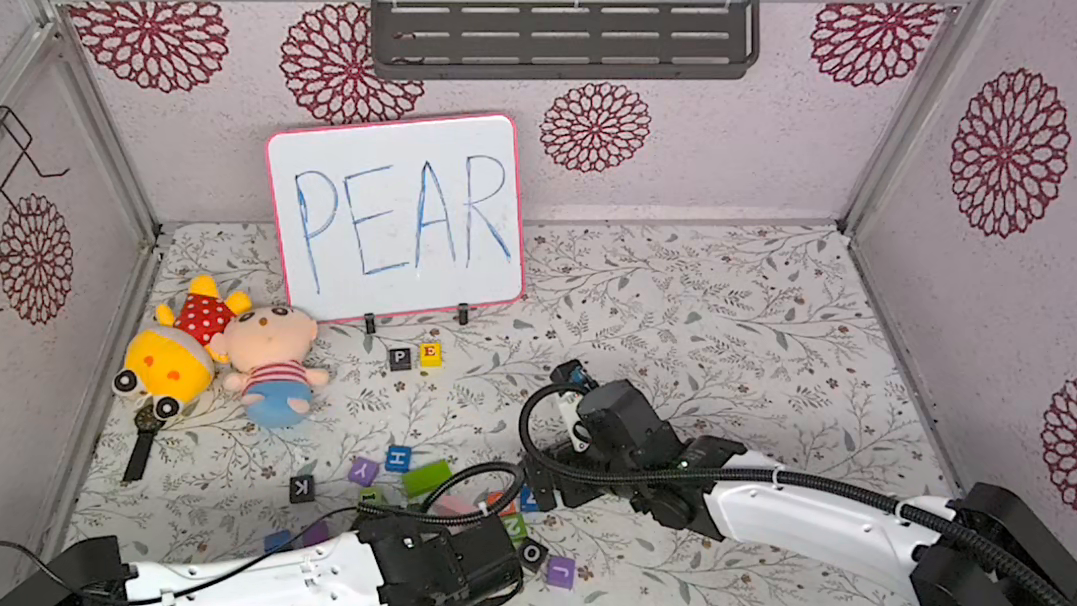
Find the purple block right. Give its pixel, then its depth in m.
(563, 572), 0.867 m
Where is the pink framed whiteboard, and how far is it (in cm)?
(400, 216), 106.2 cm
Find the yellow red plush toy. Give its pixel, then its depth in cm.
(171, 363), 98.4 cm
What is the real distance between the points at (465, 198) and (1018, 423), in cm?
76.0
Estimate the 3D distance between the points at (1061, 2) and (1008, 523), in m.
0.709
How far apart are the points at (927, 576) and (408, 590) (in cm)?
34.1
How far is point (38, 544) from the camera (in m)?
0.947
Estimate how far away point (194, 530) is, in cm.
90.8
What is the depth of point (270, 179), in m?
1.023
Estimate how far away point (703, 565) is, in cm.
88.6
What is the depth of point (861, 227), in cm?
125.5
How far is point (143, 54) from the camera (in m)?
1.037
